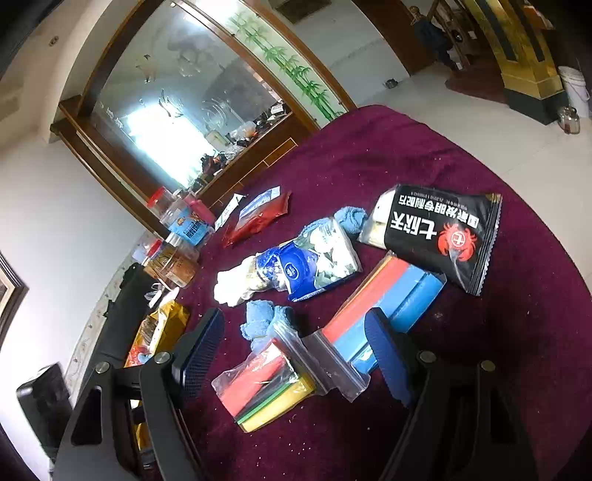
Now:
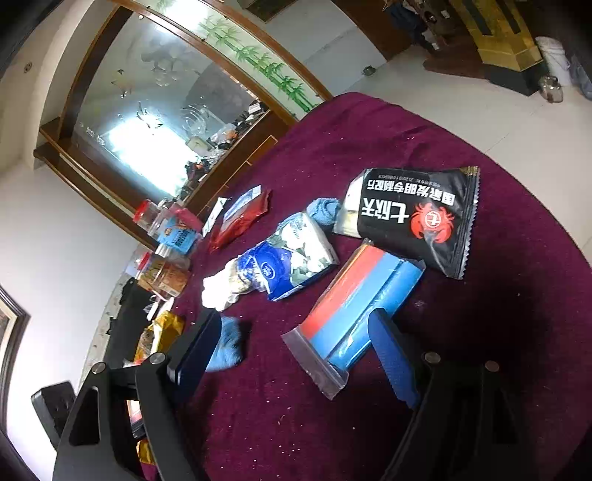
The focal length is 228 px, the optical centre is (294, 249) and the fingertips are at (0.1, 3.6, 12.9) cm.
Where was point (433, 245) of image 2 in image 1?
[456, 263]
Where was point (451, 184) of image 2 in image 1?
[476, 208]
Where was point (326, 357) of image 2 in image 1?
[349, 360]
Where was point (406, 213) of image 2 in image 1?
[434, 230]
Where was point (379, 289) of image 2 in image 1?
[404, 298]
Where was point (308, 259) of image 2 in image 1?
[335, 264]
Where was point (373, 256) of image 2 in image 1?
[398, 268]
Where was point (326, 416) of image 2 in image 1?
[340, 417]
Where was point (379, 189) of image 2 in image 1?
[410, 205]
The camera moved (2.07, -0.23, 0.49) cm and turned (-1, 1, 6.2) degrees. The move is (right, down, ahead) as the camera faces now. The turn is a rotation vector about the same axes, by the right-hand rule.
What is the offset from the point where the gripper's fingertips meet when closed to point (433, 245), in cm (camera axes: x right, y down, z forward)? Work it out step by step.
Same point in image 1: (456, 263)
Lens distortion: too large to triangulate
Depth by eye ~ 11.7 cm
Right of the camera ~ 8.2 cm
Down from the camera ~ -0.2 cm
From the fingertips = (right, down, depth) - fingertips = (8.2, -0.2, 11.7) - (0.1, 3.6, 12.9) = (8.1, -3.8, -1.2) cm
Between the fingers? no
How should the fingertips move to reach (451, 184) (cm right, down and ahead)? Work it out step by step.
Same point in image 1: (476, 208)
Lens distortion: too large to triangulate
Depth by eye ~ 11.4 cm
Right of the camera ~ 9.8 cm
Down from the camera ~ -4.1 cm
From the fingertips = (right, down, depth) - fingertips = (9.8, -4.1, 11.4) - (0.1, 3.6, 12.9) = (9.7, -7.7, -1.5) cm
Between the fingers? no
